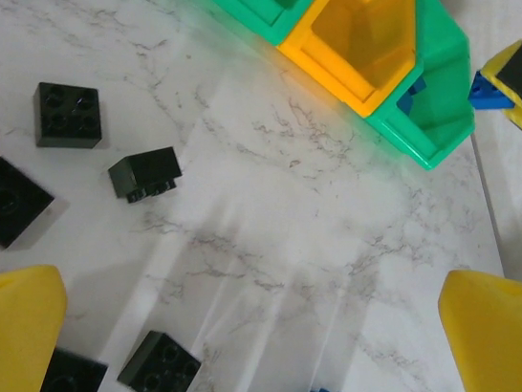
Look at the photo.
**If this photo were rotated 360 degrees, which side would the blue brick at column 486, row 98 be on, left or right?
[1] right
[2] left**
[1]

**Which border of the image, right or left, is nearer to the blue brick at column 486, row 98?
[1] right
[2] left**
[1]

